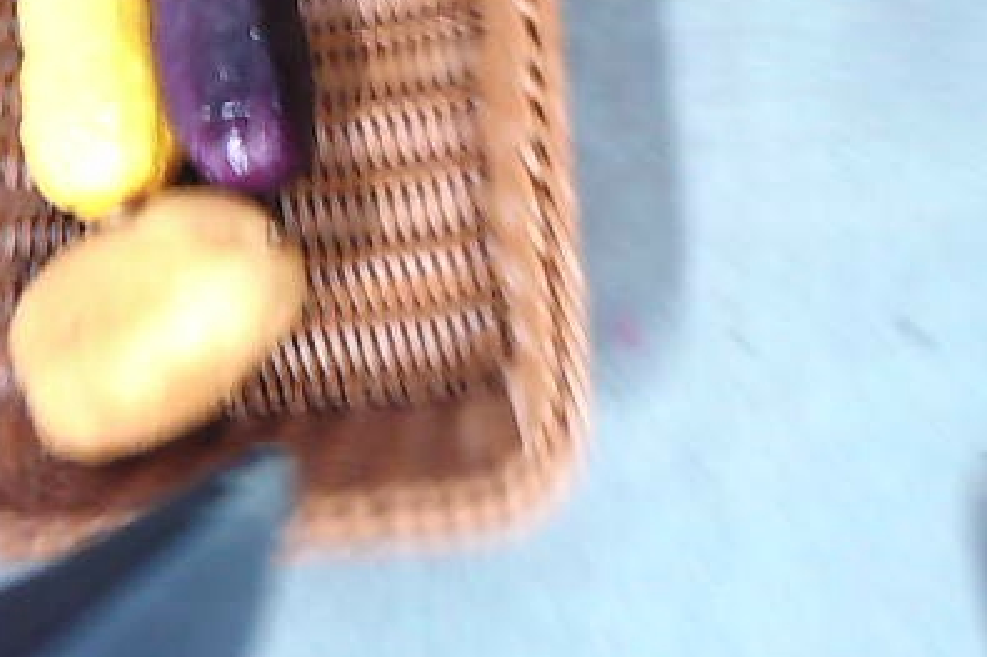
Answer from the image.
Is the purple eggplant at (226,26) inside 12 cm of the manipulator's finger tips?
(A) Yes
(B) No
(B)

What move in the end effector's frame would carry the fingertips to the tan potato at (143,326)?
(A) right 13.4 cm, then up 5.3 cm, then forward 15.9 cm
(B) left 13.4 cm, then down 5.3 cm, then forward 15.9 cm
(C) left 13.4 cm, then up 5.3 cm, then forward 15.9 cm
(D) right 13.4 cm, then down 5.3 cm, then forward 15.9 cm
(B)

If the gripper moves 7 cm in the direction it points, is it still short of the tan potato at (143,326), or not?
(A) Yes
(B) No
(A)

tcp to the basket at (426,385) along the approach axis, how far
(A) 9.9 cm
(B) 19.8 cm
(B)

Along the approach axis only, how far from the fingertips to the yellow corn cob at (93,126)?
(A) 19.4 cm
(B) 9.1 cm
(A)

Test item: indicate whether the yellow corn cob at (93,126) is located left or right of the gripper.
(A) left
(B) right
(A)

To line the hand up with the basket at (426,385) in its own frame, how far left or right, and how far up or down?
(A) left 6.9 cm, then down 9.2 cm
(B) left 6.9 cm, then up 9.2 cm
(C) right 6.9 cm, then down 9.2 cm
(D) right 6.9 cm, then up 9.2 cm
(A)

